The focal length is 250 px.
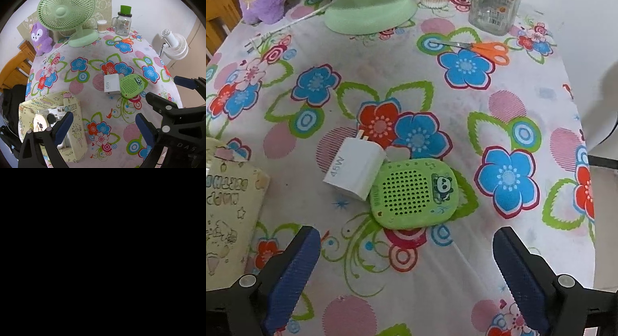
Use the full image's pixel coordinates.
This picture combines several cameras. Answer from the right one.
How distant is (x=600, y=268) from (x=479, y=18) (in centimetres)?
120.4

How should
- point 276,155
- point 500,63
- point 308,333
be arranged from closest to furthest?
point 308,333 → point 276,155 → point 500,63

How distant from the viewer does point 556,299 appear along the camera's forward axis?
2.54 inches

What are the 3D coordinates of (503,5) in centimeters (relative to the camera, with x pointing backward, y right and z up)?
(-30.2, 14.3, 24.9)

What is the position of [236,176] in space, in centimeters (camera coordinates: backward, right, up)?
(-20.1, -17.5, -1.0)

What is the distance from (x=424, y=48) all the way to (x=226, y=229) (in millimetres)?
355

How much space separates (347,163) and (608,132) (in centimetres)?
67.9

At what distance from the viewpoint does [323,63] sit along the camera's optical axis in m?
0.340

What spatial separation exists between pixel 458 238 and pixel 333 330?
163 millimetres

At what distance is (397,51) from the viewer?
1.131 ft

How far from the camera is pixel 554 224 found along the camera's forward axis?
24.4cm

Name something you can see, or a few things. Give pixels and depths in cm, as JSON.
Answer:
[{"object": "yellow patterned box", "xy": [224, 210], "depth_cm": 18.5}, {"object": "green speaker-like gadget", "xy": [413, 193], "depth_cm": 25.6}]

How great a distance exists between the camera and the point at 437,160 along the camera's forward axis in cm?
26.8

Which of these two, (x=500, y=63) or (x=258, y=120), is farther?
(x=500, y=63)

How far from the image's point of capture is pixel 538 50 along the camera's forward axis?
35.3 centimetres

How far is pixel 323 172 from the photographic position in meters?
0.272

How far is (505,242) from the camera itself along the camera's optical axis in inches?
4.04
